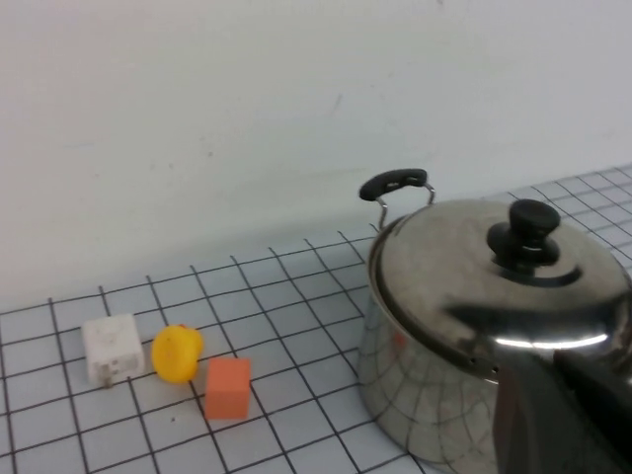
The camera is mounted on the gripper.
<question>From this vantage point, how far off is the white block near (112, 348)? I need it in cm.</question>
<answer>Close to 52.0 centimeters.</answer>
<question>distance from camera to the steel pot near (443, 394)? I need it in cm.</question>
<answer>43.2 centimeters.</answer>
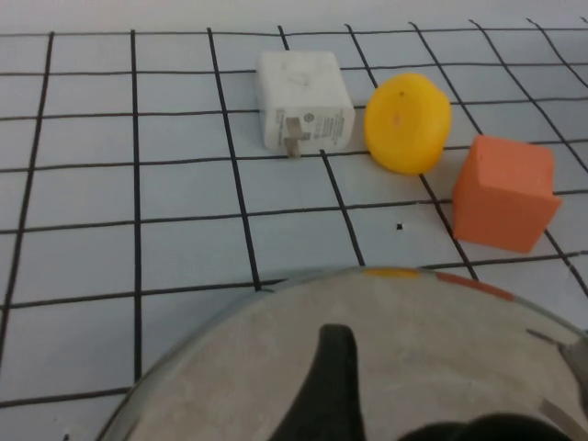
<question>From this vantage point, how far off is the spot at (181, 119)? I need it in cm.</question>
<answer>Close to 30.3 centimeters.</answer>
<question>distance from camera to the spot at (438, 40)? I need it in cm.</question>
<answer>40.4 centimeters.</answer>
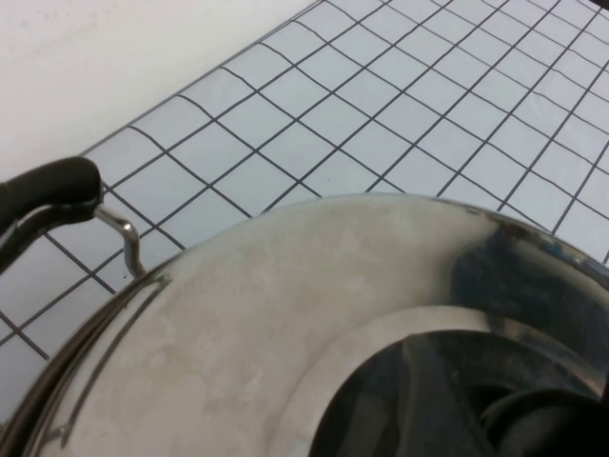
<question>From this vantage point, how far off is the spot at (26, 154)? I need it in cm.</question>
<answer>Close to 35.3 centimeters.</answer>
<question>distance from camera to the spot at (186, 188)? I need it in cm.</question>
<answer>37.8 centimeters.</answer>
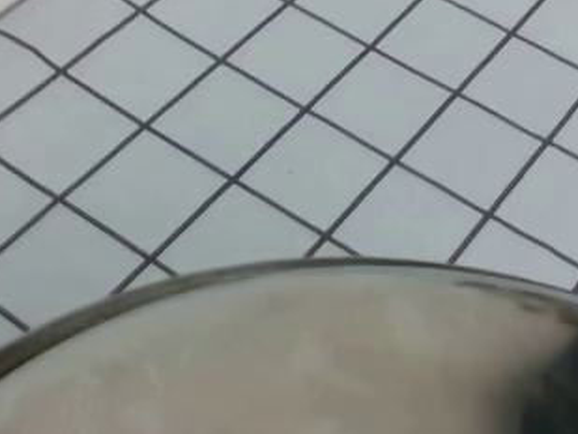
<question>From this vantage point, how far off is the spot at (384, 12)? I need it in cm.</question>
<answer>Close to 47.6 centimeters.</answer>
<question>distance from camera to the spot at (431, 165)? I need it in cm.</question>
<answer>42.1 centimeters.</answer>
